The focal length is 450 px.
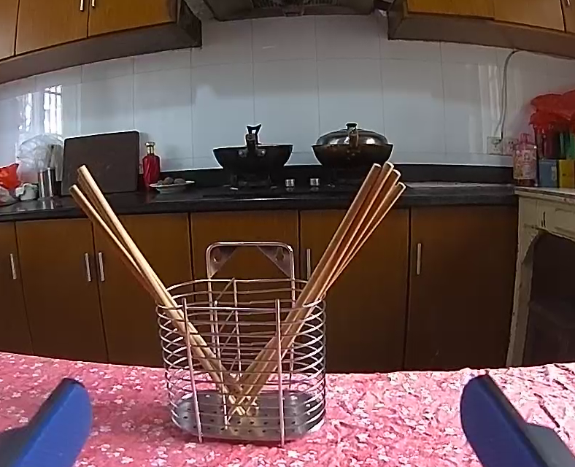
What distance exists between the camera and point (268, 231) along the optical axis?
1.498m

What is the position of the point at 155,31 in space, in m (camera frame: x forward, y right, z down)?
(1.680, -0.540, -0.846)

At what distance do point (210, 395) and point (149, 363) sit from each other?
1.286 m

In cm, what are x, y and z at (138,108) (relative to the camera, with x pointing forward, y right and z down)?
(202.8, -71.5, -61.1)

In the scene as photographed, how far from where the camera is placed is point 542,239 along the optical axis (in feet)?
4.489

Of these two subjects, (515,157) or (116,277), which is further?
(515,157)

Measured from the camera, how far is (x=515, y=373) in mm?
473

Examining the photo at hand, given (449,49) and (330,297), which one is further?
(449,49)

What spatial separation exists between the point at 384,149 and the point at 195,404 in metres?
1.441

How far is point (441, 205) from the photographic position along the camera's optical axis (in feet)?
4.774

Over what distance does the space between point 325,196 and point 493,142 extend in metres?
1.023

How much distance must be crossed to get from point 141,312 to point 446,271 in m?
1.098

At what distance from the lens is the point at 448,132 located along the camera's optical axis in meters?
1.956

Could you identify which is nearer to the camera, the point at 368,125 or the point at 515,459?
the point at 515,459

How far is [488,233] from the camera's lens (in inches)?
57.34

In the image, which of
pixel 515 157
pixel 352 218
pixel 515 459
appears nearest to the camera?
pixel 515 459

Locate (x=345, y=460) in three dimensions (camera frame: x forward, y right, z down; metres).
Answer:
(0.338, 0.049, 0.188)

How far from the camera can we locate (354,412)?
1.362ft

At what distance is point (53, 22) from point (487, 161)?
207.0 centimetres

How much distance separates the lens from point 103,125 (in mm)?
2046

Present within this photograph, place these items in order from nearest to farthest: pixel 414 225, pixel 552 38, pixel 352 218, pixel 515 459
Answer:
pixel 515 459
pixel 352 218
pixel 414 225
pixel 552 38

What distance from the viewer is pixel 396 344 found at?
1541 mm

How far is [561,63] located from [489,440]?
2.420m
